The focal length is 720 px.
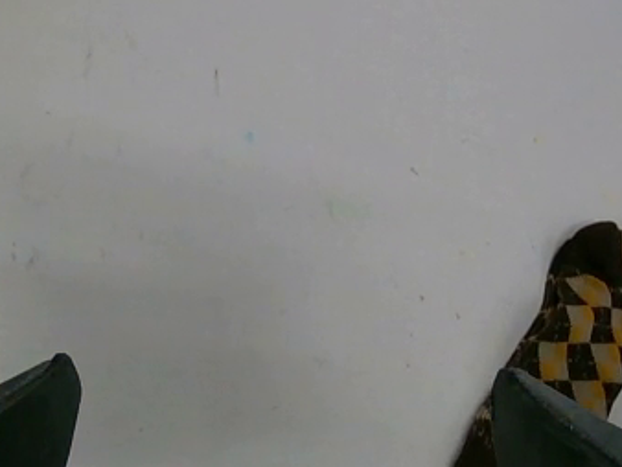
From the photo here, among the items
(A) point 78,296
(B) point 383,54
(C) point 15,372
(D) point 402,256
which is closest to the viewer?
(C) point 15,372

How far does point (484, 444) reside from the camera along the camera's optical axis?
0.385 metres

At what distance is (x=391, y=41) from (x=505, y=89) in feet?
0.292

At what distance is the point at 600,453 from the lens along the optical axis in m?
0.095

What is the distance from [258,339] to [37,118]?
145 mm

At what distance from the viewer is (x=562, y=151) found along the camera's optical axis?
0.491m

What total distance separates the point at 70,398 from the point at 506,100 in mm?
397

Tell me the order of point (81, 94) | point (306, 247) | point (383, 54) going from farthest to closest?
point (383, 54), point (306, 247), point (81, 94)

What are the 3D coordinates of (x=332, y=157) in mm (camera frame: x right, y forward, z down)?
(12, 402, -41)

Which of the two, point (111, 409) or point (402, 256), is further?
point (402, 256)

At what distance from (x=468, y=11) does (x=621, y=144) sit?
0.493 feet

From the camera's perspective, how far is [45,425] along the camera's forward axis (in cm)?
12.9

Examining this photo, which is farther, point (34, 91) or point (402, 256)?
point (402, 256)

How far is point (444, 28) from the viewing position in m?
0.469

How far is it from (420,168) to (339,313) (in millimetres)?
108

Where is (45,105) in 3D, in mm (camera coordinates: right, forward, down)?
(-122, 335, -58)

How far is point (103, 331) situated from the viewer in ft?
1.045

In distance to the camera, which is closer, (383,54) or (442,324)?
(442,324)

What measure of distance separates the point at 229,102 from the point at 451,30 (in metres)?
0.172

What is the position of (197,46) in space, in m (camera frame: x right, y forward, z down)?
(-0.058, 0.381, -0.096)

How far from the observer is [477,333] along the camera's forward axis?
0.416 meters

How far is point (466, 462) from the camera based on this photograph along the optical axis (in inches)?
14.97

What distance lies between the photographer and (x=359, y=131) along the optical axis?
1.363 ft
